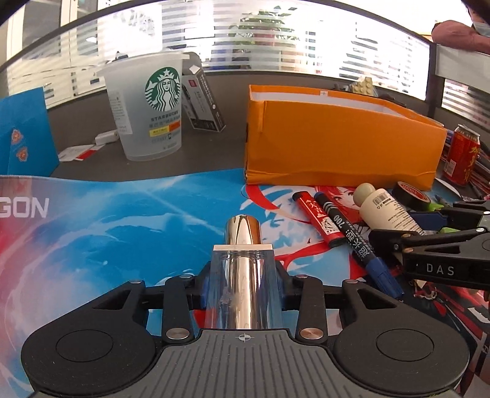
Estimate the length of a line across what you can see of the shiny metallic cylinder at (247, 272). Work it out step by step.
Physical size ≈ 3.3 cm
Edge pixels: (209, 272), (277, 272)
Size in pixels = 277 - 209 = 68 px
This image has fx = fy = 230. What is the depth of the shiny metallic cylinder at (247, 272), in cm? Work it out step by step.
Distance = focal length * physical size / size in pixels = 230 * 3.3 / 68 = 11.2 cm
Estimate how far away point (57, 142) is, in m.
0.460
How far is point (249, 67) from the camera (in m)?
0.451
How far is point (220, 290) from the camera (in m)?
0.100
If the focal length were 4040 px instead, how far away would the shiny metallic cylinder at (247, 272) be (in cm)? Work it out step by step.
Distance = focal length * physical size / size in pixels = 4040 * 3.3 / 68 = 196.1 cm
